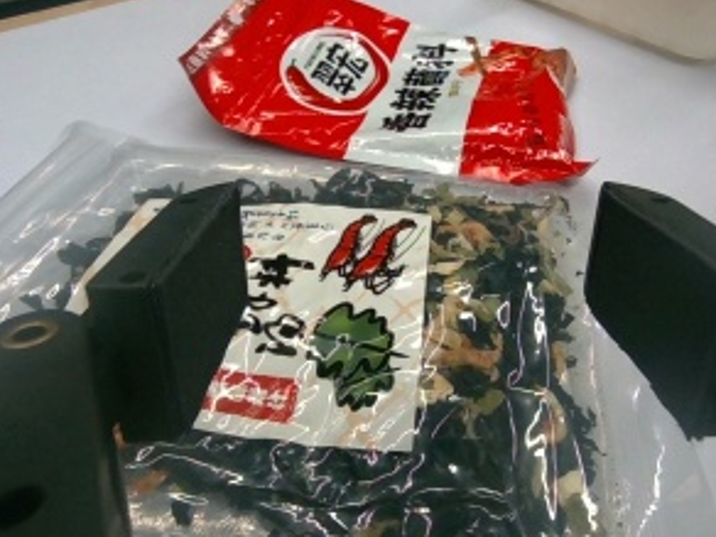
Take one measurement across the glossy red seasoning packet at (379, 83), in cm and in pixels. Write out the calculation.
True size ≈ 20.7 cm
Opposite edges: (213, 27), (571, 148)
Size in pixels = √((571 - 213)² + (148 - 27)²) = 378 px
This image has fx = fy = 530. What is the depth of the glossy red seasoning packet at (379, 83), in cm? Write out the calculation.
Distance = focal length × true size / size in pixels = 530 × 20.7 / 378 = 29.0 cm
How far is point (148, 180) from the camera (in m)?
0.243
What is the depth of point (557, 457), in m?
0.149
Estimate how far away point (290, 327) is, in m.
0.168
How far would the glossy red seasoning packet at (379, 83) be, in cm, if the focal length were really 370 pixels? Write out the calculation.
Distance = focal length × true size / size in pixels = 370 × 20.7 / 378 = 20.3 cm
